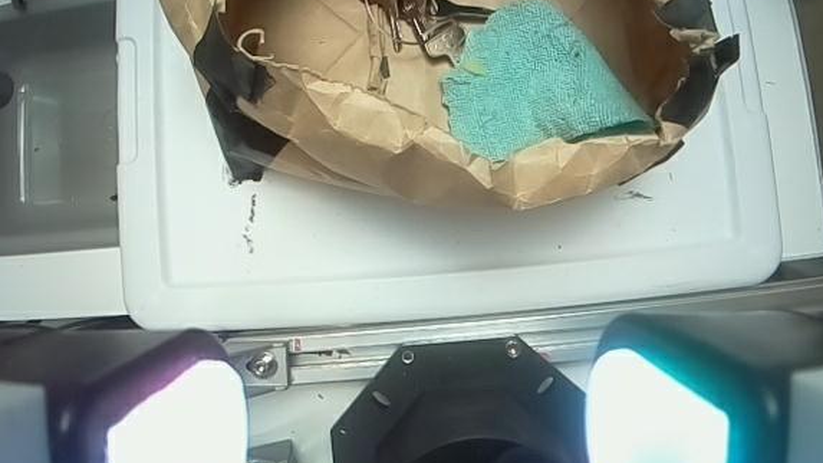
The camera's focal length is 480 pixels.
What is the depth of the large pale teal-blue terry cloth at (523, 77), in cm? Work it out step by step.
Actual span ≈ 9.5 cm
Edges: (443, 95), (604, 61)
Span in the image = √((604 − 443)² + (95 − 61)²) = 165 px
Depth = focal length × actual span / span in the image = 480 × 9.5 / 165 = 27.6 cm
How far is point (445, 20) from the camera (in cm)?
29.6
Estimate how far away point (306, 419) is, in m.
0.281
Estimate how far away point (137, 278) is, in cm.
28.9
